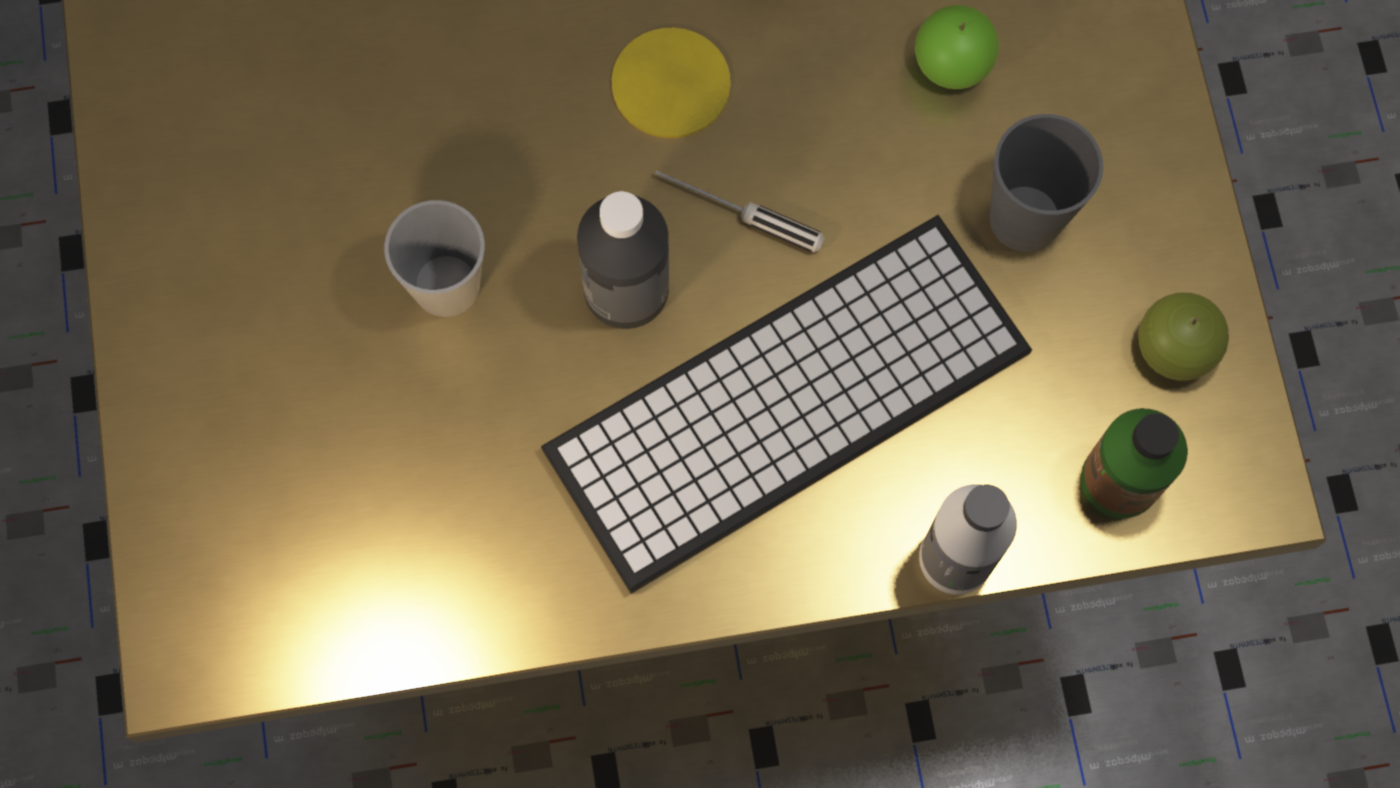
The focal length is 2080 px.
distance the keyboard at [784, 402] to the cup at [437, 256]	0.3m.
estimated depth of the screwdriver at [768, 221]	1.6m.
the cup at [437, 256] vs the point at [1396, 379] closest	The cup at [437, 256].
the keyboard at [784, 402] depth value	1.6m.
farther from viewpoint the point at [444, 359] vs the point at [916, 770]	The point at [916, 770].
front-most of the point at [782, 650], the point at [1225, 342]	The point at [1225, 342].
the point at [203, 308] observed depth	1.6m.
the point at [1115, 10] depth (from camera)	1.7m.
